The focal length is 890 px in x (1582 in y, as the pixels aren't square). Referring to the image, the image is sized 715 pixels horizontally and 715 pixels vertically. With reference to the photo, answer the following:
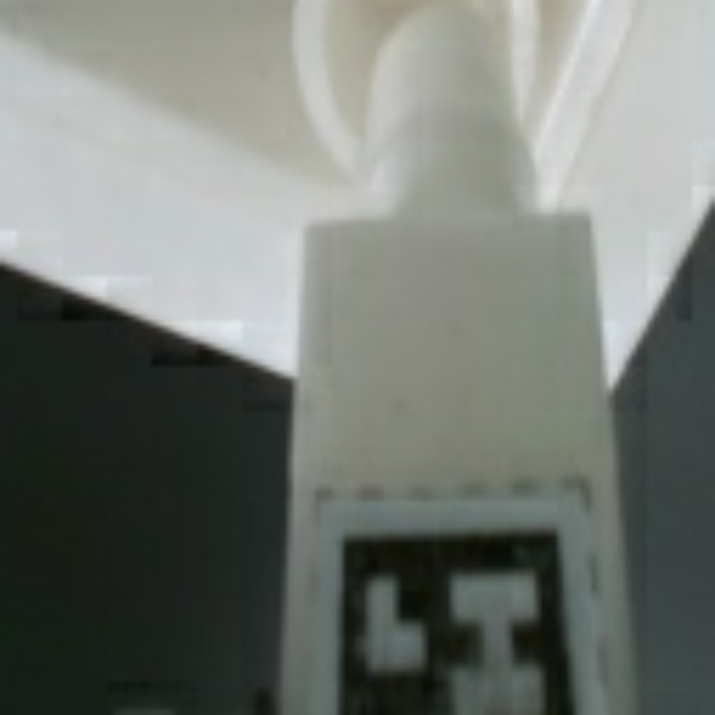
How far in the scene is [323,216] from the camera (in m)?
0.130

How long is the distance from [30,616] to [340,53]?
6.09 inches

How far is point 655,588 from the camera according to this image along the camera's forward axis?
0.733ft

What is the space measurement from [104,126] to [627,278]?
0.078 metres

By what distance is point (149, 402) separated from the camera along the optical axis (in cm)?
19.6

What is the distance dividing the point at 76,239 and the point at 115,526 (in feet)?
0.302

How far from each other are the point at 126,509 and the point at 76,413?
0.86 inches

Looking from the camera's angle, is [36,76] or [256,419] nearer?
[36,76]

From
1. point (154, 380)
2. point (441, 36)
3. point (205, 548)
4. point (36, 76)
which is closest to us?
point (441, 36)

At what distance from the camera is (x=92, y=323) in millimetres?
186

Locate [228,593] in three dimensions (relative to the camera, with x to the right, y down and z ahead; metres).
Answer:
(-0.033, 0.034, 0.230)

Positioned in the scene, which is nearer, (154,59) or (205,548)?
(154,59)

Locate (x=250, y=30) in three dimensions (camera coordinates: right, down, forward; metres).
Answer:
(-0.016, -0.028, 0.134)

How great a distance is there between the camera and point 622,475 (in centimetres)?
20.4

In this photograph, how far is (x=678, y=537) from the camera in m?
0.214

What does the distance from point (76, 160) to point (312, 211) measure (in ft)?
0.110

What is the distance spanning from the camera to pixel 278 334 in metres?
0.141

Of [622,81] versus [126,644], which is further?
[126,644]

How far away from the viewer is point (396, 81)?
3.91 inches

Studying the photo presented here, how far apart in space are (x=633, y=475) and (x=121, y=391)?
4.55 inches

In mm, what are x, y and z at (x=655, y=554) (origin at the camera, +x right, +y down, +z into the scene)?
(73, 27, 217)

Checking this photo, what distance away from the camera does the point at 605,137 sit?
0.123 meters

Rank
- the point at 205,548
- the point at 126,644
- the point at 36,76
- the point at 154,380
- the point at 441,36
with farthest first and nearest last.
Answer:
1. the point at 126,644
2. the point at 205,548
3. the point at 154,380
4. the point at 36,76
5. the point at 441,36
